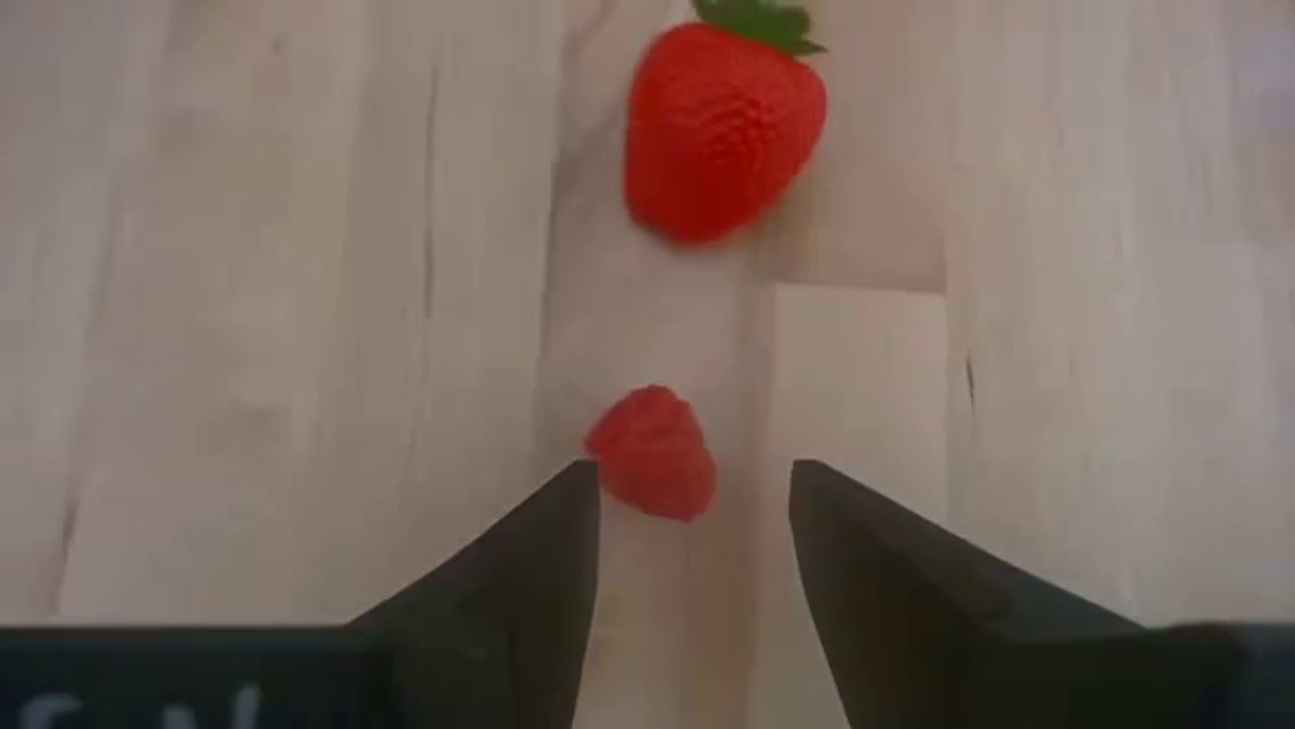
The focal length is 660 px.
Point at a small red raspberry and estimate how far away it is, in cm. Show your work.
Pixel: (652, 450)
Edge pixels: (625, 398), (682, 521)
Span in pixels = √((682 − 625)² + (521 − 398)²) = 136 px
Real span ≈ 2.7 cm
Distance = focal length × real span ÷ span in pixels = 660 × 2.7 ÷ 136 = 13.1 cm
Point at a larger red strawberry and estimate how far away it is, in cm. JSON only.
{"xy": [723, 124], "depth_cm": 12.4}
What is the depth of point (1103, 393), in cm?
15.0
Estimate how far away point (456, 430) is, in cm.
14.3
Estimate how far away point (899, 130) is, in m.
0.158
